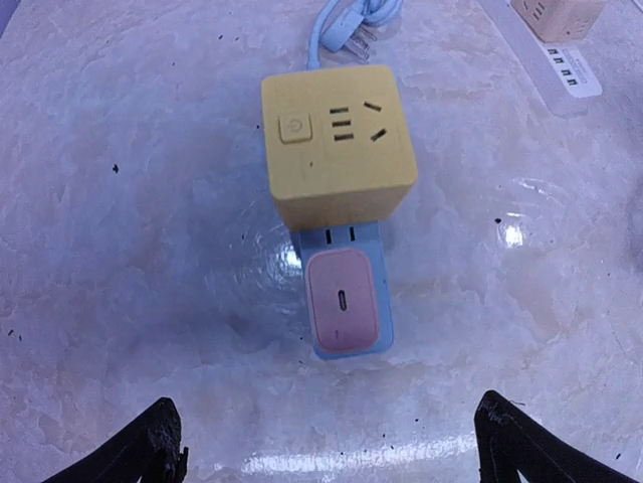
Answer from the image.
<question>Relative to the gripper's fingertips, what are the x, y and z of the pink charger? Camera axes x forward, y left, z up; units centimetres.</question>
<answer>[4.8, -0.7, 2.9]</answer>
